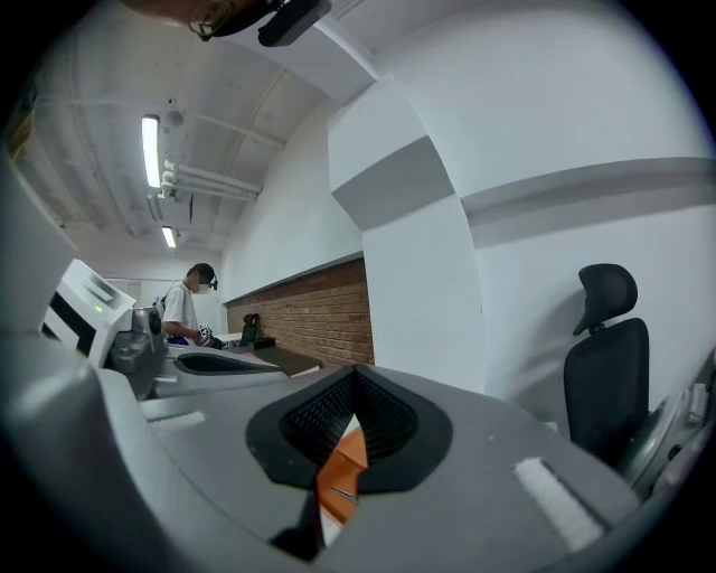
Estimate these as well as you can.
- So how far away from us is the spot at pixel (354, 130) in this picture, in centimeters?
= 56
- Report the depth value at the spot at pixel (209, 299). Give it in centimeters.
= 405
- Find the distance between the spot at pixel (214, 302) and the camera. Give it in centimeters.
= 412
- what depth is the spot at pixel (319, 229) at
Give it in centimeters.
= 104
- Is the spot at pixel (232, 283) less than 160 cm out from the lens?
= no
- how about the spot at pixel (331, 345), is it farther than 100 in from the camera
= no
